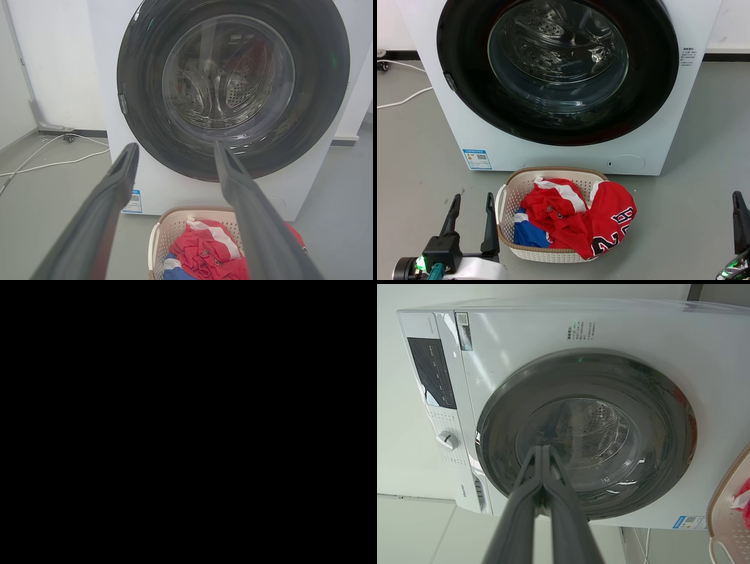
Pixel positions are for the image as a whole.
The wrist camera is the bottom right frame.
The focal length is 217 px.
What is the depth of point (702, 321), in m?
0.353
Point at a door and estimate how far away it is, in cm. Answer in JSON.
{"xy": [656, 416], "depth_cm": 42.3}
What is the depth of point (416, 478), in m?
1.500
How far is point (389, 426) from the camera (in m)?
1.252
